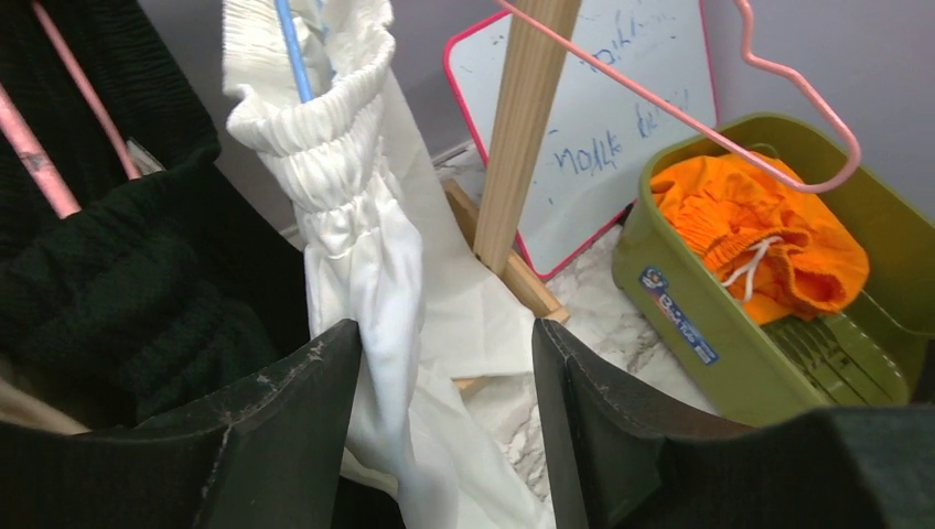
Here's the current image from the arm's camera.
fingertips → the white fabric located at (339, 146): 63 mm.
